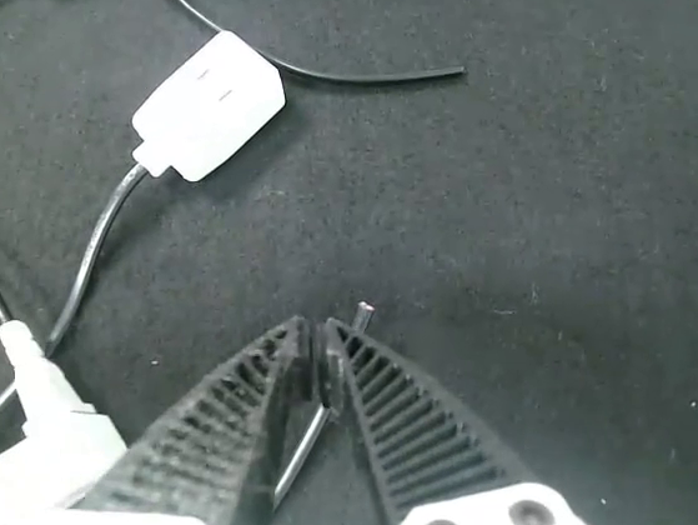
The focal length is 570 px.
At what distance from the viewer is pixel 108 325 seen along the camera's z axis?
20.0 cm

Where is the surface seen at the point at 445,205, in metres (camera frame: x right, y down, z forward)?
(0.034, -0.020, 0.200)

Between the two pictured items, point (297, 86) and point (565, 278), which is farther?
point (297, 86)

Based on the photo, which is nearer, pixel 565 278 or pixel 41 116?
pixel 565 278

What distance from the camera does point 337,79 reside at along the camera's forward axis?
0.703 ft

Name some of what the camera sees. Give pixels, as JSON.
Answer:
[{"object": "thin dark cord", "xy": [302, 450]}]

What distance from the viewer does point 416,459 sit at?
3.57 inches

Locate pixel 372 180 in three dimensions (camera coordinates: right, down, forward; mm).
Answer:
(9, -30, 204)

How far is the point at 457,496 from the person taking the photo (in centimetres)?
8.4

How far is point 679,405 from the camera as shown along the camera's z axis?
0.177m

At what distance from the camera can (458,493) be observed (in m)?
0.085

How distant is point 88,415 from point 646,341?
18.0 cm

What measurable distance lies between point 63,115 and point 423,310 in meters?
0.157

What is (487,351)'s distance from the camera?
7.33 inches

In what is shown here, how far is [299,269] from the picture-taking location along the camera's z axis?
0.652 ft

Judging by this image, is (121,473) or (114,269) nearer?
(121,473)

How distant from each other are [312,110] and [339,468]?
0.417ft

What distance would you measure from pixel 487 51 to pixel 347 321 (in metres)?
0.114
